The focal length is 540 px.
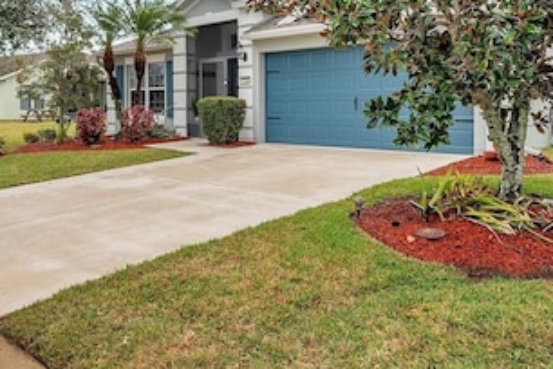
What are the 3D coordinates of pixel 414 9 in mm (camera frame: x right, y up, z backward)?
(1201, 1544, -4762)

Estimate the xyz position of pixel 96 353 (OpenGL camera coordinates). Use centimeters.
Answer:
(-108, -99, -329)

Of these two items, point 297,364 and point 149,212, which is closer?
point 297,364

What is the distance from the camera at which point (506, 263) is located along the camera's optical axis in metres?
4.59

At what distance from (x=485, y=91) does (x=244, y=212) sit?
3.06m

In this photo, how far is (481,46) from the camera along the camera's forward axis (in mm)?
4387

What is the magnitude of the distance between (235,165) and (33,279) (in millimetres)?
6073

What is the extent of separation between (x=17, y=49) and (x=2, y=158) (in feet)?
9.55

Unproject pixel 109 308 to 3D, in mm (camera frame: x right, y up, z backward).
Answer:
(-1203, -868, -3901)

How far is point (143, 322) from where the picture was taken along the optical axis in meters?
3.68

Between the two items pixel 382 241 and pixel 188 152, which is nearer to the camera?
pixel 382 241

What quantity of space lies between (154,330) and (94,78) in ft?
45.4

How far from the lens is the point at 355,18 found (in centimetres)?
472

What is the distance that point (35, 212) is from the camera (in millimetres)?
6967

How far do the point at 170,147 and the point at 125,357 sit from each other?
10713 mm

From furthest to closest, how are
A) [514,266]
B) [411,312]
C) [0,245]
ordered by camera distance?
1. [0,245]
2. [514,266]
3. [411,312]

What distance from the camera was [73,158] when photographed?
37.2 feet

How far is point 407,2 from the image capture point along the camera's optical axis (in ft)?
15.4

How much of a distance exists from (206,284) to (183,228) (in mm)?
1878

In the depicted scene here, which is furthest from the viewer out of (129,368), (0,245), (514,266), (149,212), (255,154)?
(255,154)

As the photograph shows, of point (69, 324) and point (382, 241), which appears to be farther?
point (382, 241)

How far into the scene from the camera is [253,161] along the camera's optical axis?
10769mm

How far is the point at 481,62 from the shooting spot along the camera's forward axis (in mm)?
4341
